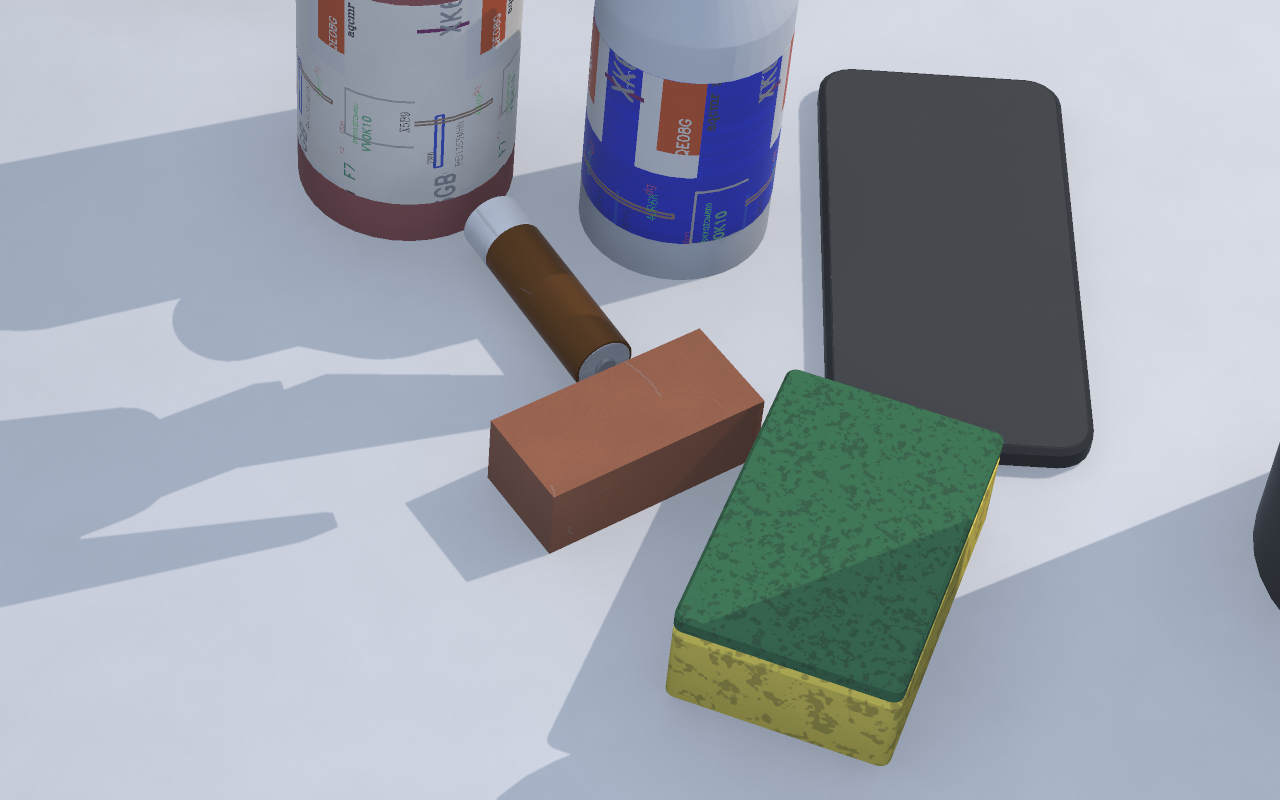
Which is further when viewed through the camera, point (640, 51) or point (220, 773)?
point (640, 51)

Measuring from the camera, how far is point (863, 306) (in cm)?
93.4

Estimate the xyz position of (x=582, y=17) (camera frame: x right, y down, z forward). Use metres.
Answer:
(-0.018, -0.120, 1.022)

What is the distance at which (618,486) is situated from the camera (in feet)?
2.863

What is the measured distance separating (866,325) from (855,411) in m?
0.063

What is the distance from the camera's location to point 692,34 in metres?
0.880

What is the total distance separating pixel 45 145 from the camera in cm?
96.7

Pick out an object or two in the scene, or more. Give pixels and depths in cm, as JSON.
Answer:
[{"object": "phone", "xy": [954, 255], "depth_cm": 95.1}, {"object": "sponge", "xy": [833, 567], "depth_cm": 83.5}]

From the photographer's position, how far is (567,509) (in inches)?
34.08

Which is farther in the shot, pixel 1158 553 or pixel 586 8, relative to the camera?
pixel 586 8

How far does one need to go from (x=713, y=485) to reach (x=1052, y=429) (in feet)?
0.318

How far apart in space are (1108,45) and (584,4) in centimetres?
16.7

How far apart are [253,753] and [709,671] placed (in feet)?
0.386

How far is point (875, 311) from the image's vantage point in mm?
933

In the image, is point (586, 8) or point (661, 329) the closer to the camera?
point (661, 329)

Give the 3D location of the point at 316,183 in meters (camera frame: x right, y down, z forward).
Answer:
(-0.095, -0.063, 0.951)

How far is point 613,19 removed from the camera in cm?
89.0

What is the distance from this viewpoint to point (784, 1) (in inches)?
35.07
